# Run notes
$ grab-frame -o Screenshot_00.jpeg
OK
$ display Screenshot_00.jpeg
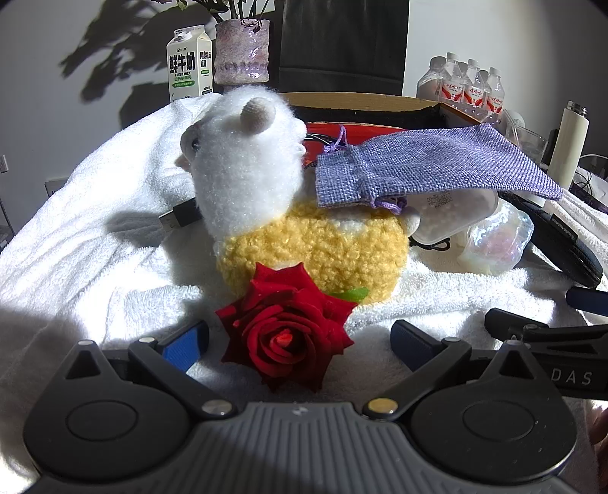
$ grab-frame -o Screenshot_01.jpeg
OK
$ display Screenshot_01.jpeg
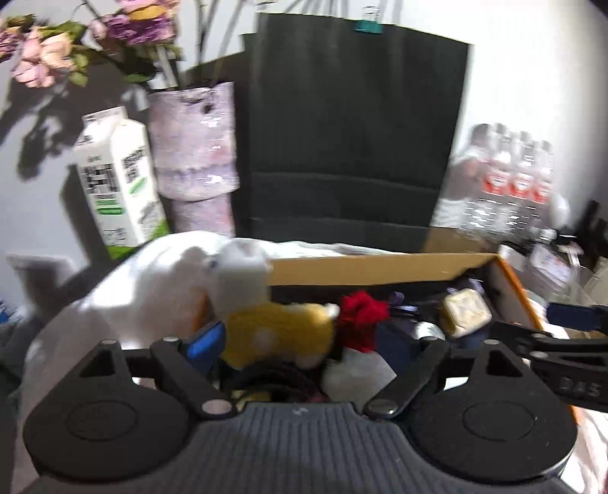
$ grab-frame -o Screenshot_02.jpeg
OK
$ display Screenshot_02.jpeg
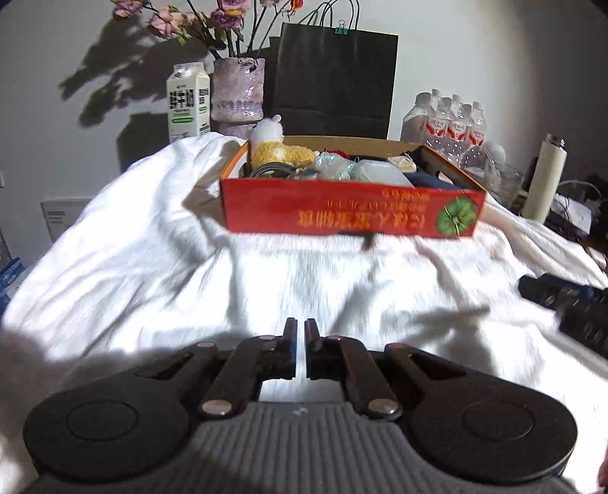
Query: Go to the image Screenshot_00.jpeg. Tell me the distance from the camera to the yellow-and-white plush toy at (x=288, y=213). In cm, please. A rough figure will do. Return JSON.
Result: {"estimate_cm": 14}
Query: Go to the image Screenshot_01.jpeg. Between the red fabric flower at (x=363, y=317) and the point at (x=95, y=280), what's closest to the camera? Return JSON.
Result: {"estimate": "red fabric flower at (x=363, y=317)"}
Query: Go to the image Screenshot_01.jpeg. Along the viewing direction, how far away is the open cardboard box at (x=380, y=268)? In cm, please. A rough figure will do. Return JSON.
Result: {"estimate_cm": 29}
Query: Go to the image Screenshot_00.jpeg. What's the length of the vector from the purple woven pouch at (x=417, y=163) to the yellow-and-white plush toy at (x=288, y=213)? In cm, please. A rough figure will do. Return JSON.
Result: {"estimate_cm": 7}
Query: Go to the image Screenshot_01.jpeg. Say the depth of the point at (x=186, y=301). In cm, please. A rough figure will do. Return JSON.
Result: {"estimate_cm": 29}
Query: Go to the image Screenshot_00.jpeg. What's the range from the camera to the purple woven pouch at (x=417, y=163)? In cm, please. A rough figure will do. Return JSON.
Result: {"estimate_cm": 13}
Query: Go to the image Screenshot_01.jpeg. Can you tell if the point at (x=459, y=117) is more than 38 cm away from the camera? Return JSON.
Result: {"estimate": false}
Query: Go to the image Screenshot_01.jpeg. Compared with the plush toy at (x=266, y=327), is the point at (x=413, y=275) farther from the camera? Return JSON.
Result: {"estimate": true}
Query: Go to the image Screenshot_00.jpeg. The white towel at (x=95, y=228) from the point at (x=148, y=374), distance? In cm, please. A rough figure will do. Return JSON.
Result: {"estimate_cm": 23}
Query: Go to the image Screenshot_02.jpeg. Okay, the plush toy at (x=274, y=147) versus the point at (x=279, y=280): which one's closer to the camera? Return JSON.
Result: {"estimate": "point at (x=279, y=280)"}
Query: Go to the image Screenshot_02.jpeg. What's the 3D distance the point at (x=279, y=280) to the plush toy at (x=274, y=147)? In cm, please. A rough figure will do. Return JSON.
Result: {"estimate_cm": 25}
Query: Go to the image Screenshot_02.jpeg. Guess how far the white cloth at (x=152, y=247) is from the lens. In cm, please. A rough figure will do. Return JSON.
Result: {"estimate_cm": 30}
